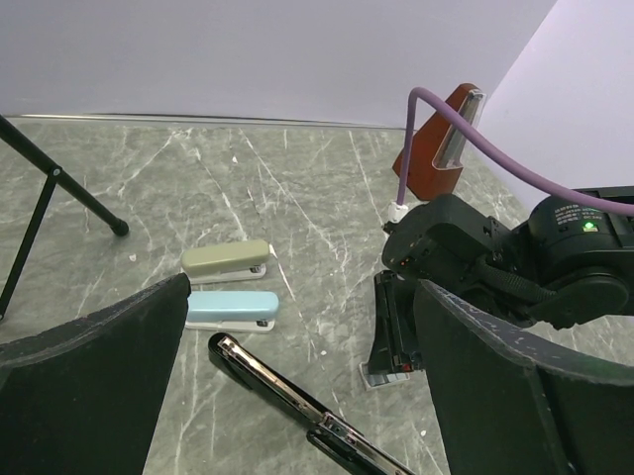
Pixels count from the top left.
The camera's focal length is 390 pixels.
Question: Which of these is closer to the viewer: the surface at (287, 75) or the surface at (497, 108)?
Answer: The surface at (287, 75) is closest.

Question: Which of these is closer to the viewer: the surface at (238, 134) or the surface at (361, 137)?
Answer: The surface at (238, 134) is closest.

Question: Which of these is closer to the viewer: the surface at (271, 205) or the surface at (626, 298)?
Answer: The surface at (626, 298) is closest.

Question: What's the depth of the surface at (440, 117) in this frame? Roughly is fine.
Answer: I'd estimate 67 cm.

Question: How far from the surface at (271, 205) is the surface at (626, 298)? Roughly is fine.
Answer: ~46 cm

